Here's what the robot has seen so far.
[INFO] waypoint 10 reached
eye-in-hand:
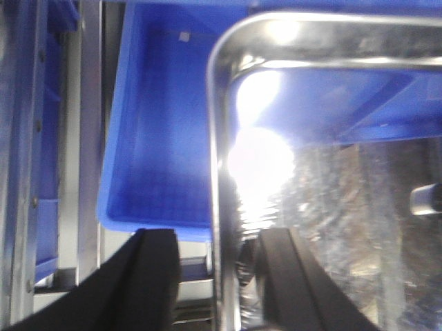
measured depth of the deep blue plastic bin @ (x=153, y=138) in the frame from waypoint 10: 68.4 cm.
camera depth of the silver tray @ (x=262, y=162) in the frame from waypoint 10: 17.9 cm.
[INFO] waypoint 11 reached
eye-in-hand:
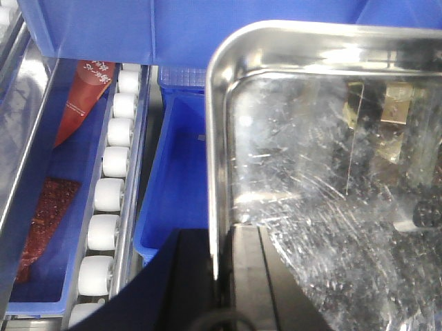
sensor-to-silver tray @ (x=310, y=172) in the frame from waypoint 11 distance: 18.1 cm.
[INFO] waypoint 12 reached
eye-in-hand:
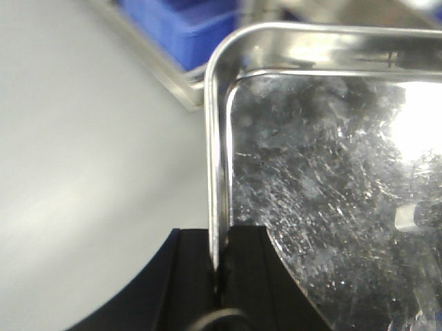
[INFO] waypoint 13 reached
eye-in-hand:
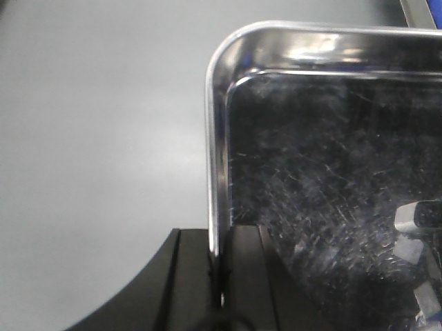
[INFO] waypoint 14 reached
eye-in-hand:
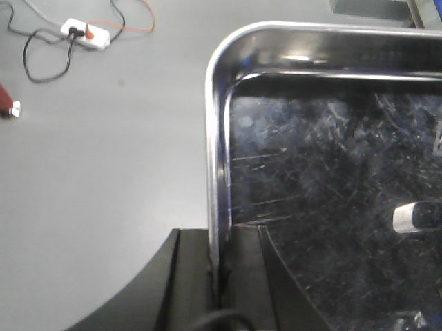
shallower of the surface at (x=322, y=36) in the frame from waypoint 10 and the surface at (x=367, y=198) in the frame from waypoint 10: The surface at (x=322, y=36) in the frame from waypoint 10.
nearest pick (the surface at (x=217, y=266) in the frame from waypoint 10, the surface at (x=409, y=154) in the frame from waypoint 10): The surface at (x=217, y=266) in the frame from waypoint 10.
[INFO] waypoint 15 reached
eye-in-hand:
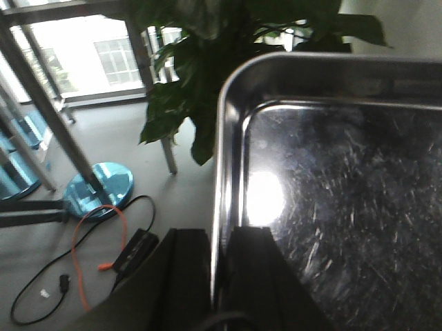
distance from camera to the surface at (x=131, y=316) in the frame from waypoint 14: 7.1 cm.
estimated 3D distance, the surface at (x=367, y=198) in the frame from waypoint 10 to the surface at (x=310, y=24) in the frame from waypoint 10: 10.5 cm.
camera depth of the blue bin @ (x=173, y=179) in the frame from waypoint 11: 85.2 cm.
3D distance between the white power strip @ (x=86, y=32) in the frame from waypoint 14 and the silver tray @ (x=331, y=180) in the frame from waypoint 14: 156.0 cm.
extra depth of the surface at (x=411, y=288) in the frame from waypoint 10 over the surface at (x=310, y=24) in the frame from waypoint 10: 6.1 cm.
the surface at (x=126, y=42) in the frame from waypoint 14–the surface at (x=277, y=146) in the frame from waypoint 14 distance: 147.6 cm.
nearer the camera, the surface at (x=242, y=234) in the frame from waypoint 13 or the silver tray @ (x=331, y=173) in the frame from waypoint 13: The surface at (x=242, y=234) in the frame from waypoint 13.
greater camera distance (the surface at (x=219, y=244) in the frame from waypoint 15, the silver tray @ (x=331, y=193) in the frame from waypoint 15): The silver tray @ (x=331, y=193) in the frame from waypoint 15.
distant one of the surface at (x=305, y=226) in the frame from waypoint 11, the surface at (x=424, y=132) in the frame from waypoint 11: The surface at (x=424, y=132) in the frame from waypoint 11.
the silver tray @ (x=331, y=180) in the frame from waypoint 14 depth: 19.1 cm.
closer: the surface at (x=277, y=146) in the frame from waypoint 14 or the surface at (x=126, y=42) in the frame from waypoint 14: The surface at (x=277, y=146) in the frame from waypoint 14.
